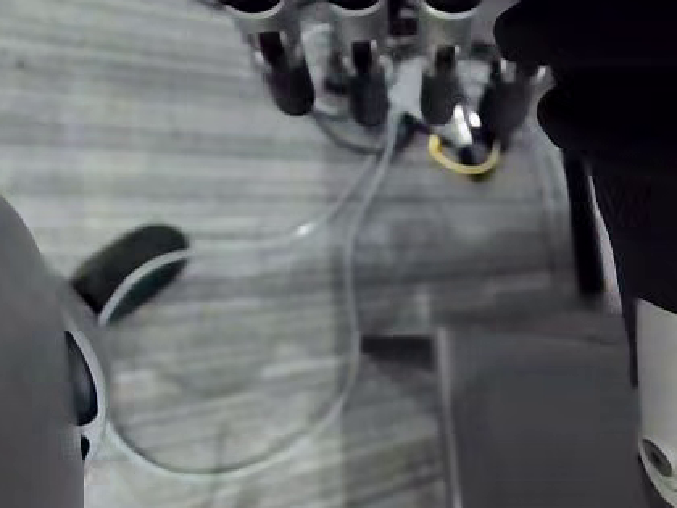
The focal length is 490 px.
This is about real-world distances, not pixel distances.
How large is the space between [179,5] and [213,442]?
522 mm

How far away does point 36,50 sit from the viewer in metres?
0.561

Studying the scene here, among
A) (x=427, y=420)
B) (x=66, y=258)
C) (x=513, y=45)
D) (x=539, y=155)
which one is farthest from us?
(x=539, y=155)

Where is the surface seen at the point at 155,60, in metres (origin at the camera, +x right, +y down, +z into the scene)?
(-0.215, -0.232, 0.599)

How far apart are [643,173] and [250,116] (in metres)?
0.616

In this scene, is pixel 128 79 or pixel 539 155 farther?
pixel 539 155

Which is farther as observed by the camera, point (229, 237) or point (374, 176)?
point (374, 176)

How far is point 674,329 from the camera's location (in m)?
0.078

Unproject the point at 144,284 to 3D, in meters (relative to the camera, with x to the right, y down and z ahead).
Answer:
(-0.207, 0.031, 0.568)

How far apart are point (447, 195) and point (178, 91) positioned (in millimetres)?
394

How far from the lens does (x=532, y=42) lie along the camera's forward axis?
0.190ft

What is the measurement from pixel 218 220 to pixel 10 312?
412mm

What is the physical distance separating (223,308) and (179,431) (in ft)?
0.444

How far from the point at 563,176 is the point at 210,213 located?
59.9 cm

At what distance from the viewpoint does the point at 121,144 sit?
0.580m

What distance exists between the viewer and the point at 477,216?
0.740 metres

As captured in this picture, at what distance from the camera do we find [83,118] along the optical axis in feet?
1.868

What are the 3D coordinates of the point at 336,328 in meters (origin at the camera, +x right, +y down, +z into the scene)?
(0.000, 0.096, 0.645)

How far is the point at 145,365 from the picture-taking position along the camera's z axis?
56.7 centimetres

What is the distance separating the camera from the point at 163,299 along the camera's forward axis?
57.7 cm

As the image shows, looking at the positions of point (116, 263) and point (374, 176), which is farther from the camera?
point (374, 176)

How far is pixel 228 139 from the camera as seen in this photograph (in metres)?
0.618

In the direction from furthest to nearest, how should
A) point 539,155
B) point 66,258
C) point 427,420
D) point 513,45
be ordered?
point 539,155 > point 427,420 > point 66,258 > point 513,45
